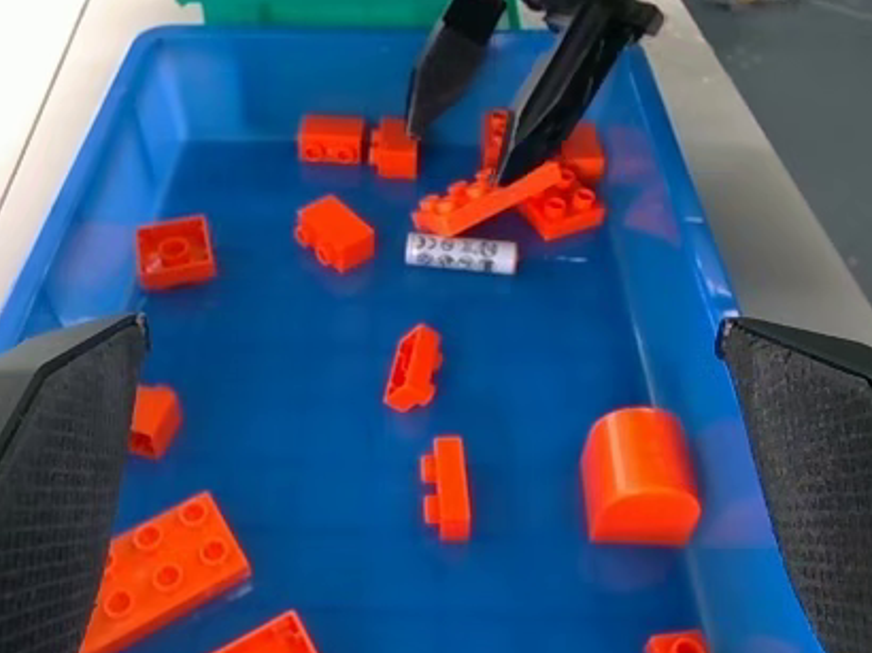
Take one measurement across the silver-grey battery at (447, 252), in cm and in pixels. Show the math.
True size ≈ 4.5 cm
Endpoints: (406, 248), (518, 259)
Size in pixels = √((518 - 406)² + (259 - 248)²) = 113 px
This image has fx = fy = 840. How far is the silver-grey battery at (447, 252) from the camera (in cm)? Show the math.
Distance from the camera = focal length · true size / size in pixels = 840 · 4.5 / 113 = 33.5 cm
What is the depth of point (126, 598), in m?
0.233
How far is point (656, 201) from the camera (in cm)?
29.9
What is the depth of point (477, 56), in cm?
35.3
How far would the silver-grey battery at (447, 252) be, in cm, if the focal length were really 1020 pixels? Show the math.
Distance from the camera = focal length · true size / size in pixels = 1020 · 4.5 / 113 = 40.6 cm
